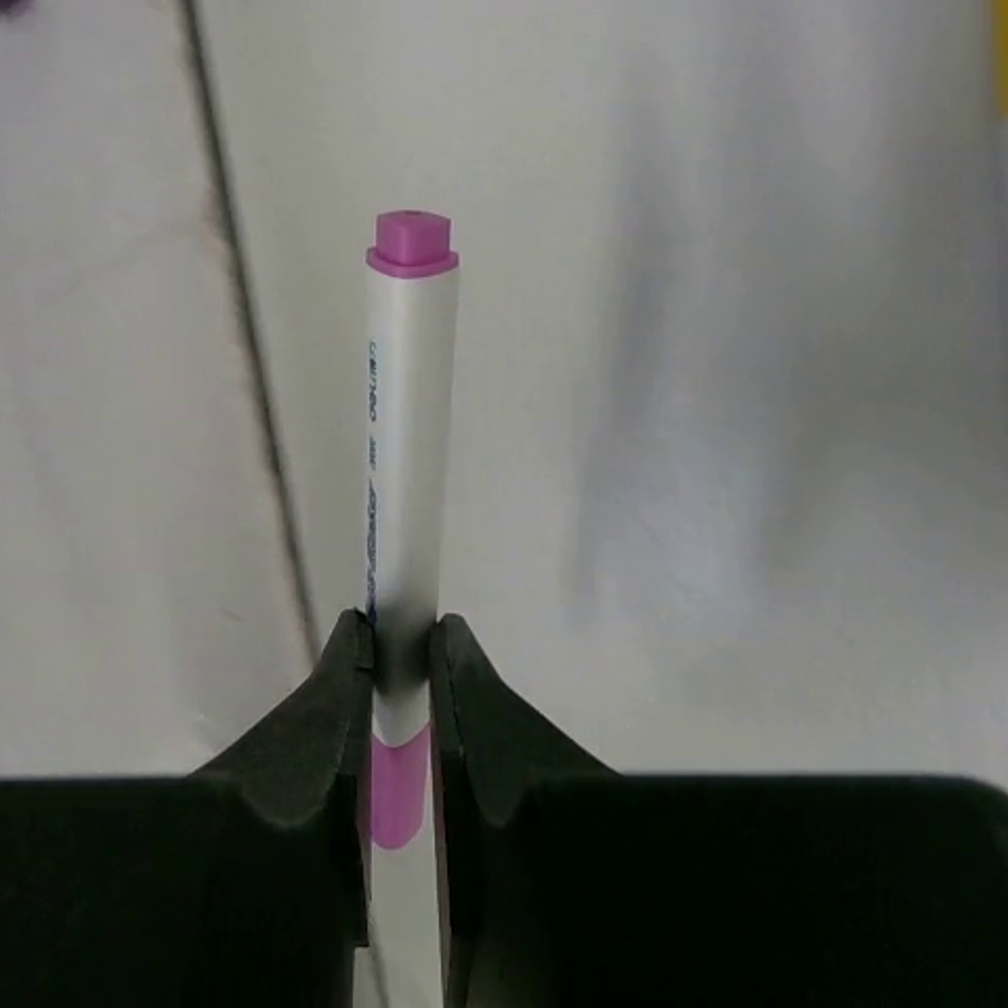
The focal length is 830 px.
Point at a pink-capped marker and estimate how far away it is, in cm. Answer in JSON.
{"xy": [412, 261], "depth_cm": 10.9}
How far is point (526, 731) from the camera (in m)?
0.092
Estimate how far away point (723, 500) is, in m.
0.222
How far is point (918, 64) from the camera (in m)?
0.177
